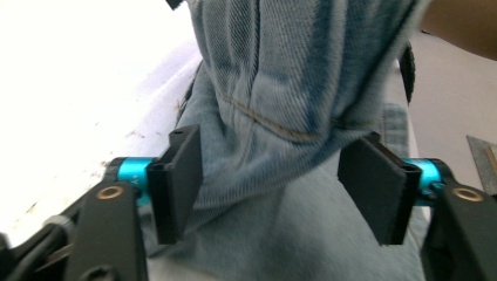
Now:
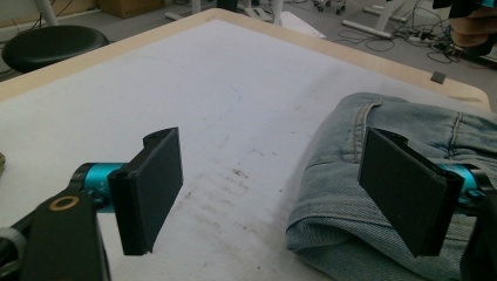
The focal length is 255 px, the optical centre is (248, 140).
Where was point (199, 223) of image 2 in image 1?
hidden
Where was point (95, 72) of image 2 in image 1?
out of view
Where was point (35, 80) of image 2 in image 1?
out of view
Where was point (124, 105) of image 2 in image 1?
out of view
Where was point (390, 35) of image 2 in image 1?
out of view
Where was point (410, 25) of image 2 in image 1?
out of view
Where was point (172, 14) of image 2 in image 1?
out of view
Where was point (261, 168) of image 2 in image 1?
[141, 153]
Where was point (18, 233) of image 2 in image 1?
on the gripper
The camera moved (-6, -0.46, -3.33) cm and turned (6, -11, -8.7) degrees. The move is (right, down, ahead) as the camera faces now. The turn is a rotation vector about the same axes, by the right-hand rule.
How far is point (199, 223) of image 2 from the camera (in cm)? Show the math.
Match in image 1: hidden, so can't triangulate
Depth by eye ≈ 19.7 cm
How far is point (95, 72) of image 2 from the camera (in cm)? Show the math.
Match in image 1: out of view, so can't triangulate
Depth by eye ≈ 33.5 cm
